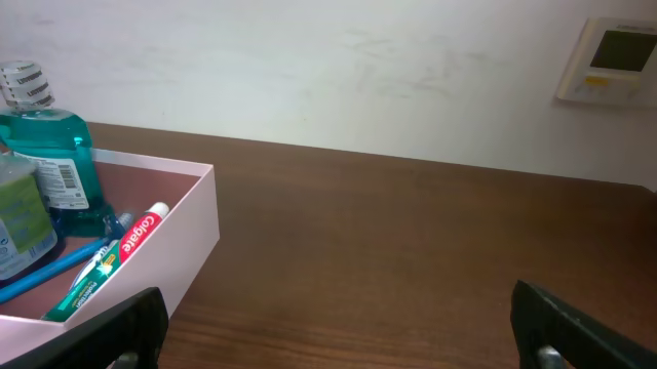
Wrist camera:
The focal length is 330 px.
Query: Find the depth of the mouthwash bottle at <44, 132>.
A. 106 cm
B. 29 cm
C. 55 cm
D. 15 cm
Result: B
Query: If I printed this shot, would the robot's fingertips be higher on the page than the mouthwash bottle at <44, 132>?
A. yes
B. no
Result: B
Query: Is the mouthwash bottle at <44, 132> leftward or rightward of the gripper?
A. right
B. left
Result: B
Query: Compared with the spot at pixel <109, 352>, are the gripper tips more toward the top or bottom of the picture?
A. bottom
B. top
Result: B
